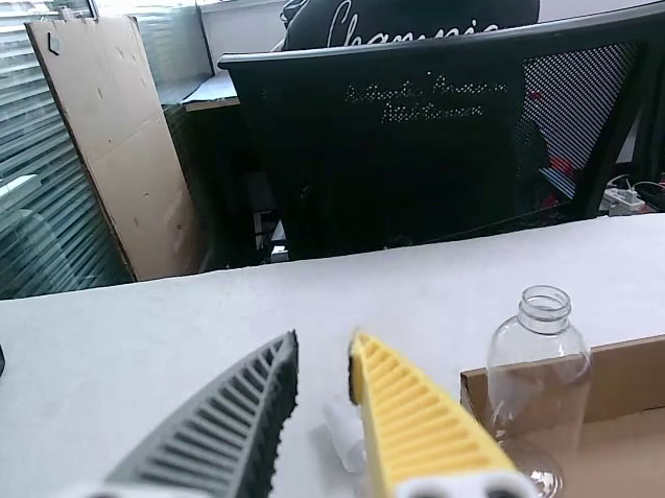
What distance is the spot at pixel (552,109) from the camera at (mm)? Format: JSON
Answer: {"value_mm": 544}
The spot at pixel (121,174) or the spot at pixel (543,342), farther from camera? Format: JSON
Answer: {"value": "spot at pixel (121,174)"}
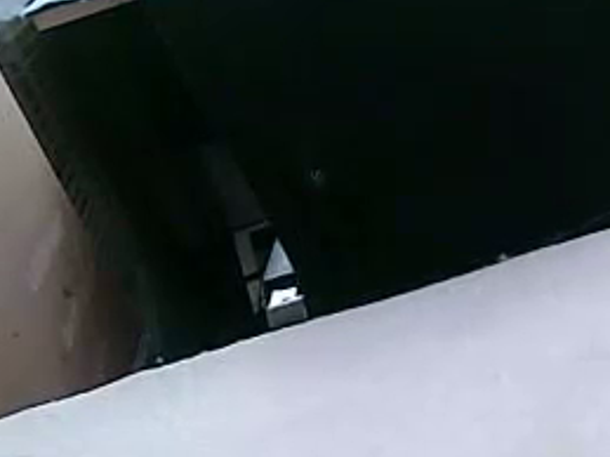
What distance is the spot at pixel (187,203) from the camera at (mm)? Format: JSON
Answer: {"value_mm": 1986}
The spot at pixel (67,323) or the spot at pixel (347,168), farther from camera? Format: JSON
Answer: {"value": "spot at pixel (67,323)"}
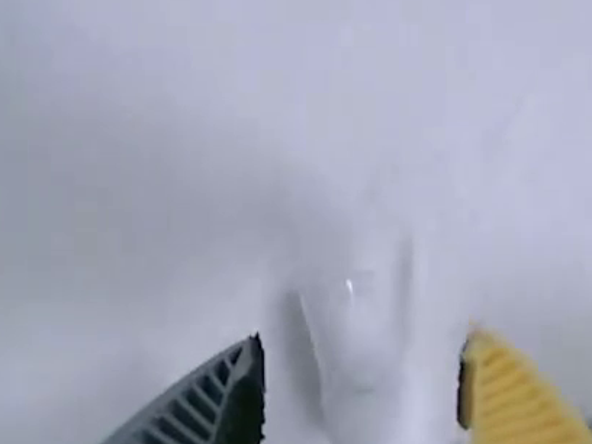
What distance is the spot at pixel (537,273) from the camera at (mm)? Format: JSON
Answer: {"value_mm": 160}
